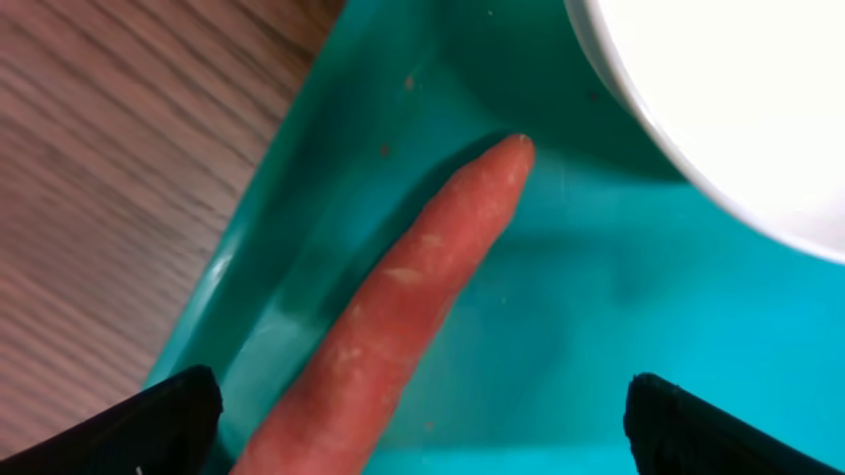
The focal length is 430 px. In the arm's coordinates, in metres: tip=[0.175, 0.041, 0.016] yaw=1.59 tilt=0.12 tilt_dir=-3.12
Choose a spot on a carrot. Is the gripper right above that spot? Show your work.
Carrot: pixel (409, 277)
Spot straight below the gripper: (419, 374)
Offset right in the image: about -0.003 m
Offset up in the image: about 0.025 m
Image right, in the arm's axes = (cos(yaw), sin(yaw)) = (cos(1.59), sin(1.59)) = (-0.019, 1.000)
Image up, in the arm's axes = (-sin(yaw), cos(yaw)) = (-1.000, -0.019)
Move = offset right * image right + offset up * image up = -0.003 * (-0.019, 1.000) + 0.025 * (-1.000, -0.019) = (-0.025, -0.003) m
Target = tip + move = (0.175, 0.041) + (-0.025, -0.003) = (0.150, 0.038) m
Length of the move = sqrt((-0.025)^2 + (-0.003)^2) = 0.025 m
Lined up (within 0.02 m)? 0.025 >= 0.02, so no
